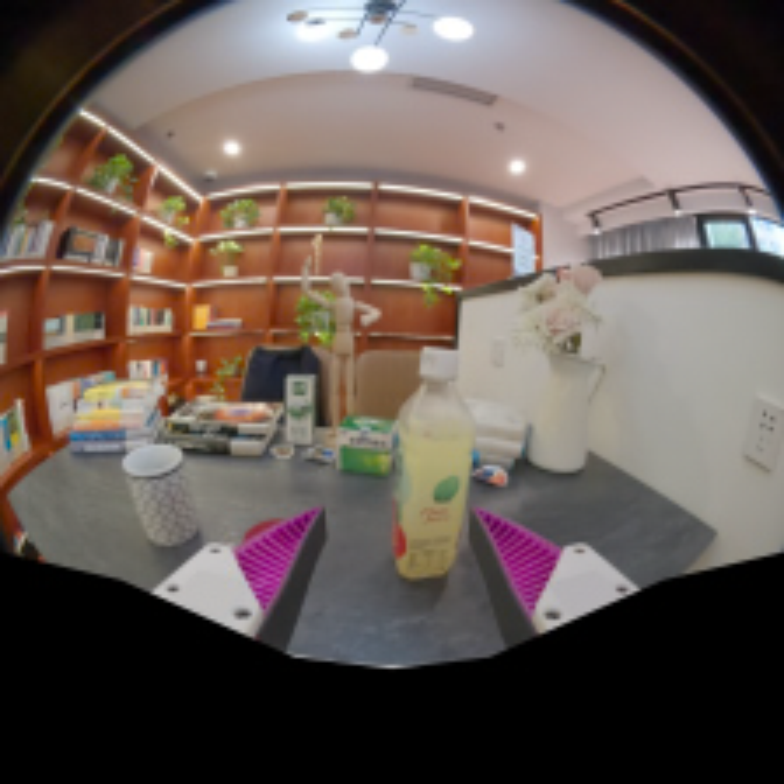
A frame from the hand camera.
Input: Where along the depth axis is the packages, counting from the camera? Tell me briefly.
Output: The packages sit about 52.1 cm away.
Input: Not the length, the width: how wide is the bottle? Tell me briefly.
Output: Approximately 6.0 cm.
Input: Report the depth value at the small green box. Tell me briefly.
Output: Roughly 48.4 cm from the viewpoint.
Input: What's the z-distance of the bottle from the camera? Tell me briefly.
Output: The bottle sits about 23.4 cm away.
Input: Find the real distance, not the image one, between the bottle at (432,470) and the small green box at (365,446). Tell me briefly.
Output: They're about 26.3 cm apart.
